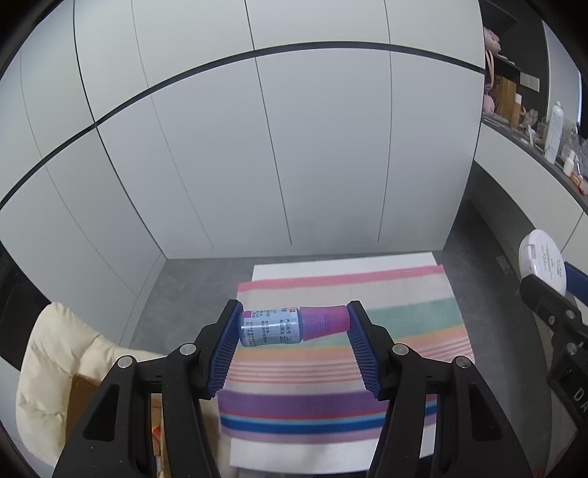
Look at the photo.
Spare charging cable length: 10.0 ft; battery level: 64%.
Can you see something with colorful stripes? Yes, I can.
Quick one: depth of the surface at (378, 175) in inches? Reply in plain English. Close to 34.0 in.
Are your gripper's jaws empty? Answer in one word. No
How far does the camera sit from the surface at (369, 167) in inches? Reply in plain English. That's 33.2 in.
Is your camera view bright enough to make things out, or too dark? The view is bright enough to make things out clearly.
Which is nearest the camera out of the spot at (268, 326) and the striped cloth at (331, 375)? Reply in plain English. The nearer one is the spot at (268, 326).
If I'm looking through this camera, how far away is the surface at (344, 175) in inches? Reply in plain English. Approximately 34.8 in.
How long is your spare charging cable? The spare charging cable is 10.0 ft long.
